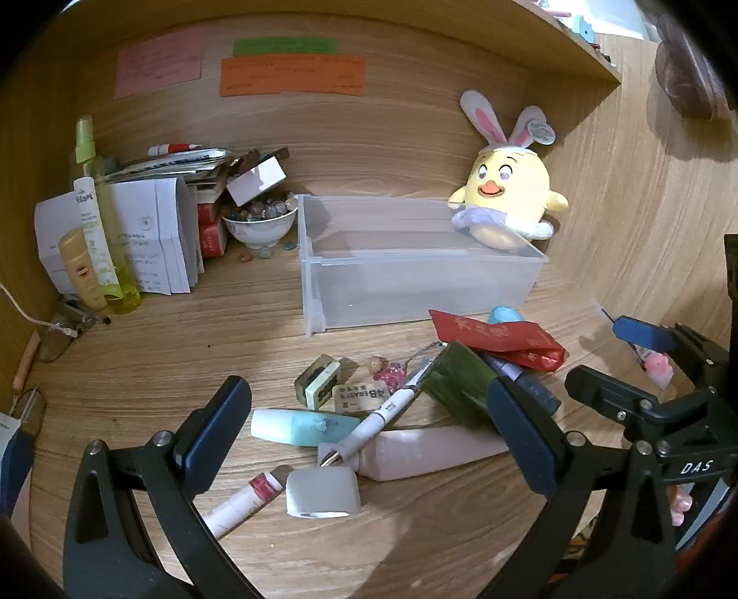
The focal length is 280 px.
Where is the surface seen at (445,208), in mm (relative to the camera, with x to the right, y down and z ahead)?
(108, -127, 377)

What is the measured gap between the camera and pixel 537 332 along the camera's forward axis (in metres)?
0.23

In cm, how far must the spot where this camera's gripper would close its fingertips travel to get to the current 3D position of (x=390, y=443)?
6.4

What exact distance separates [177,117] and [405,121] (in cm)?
34.9

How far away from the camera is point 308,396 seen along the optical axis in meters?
0.18

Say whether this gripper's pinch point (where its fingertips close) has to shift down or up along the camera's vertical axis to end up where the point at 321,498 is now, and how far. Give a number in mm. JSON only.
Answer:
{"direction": "down", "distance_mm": 61}

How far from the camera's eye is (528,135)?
365 millimetres

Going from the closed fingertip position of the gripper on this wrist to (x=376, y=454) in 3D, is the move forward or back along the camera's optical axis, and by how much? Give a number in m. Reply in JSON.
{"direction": "forward", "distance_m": 0.024}

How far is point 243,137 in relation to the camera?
0.33m

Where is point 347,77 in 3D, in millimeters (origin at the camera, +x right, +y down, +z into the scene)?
(-31, -322, 319)

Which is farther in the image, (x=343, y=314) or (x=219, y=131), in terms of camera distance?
(x=219, y=131)

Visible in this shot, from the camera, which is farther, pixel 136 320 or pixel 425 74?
pixel 425 74

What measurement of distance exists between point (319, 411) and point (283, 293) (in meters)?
0.15

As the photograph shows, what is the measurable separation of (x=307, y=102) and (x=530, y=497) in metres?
0.50

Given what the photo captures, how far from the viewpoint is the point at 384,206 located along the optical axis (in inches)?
13.88

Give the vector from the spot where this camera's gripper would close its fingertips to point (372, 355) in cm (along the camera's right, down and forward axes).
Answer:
(0.4, 1.4, 10.7)

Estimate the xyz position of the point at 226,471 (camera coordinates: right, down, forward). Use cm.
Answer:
(-9.1, 11.0, 14.0)

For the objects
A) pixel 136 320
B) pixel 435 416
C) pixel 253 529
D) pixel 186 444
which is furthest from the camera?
pixel 136 320

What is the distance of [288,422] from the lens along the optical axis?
0.16 meters

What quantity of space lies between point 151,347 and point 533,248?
0.42 meters

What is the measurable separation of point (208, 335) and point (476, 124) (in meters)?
0.50

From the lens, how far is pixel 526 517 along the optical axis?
124mm

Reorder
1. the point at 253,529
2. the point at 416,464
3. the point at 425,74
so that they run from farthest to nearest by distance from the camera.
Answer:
1. the point at 425,74
2. the point at 416,464
3. the point at 253,529

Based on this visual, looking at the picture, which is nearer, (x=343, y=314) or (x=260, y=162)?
(x=343, y=314)

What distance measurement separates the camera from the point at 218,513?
108mm

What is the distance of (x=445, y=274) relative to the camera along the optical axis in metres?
0.24

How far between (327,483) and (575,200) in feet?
1.64
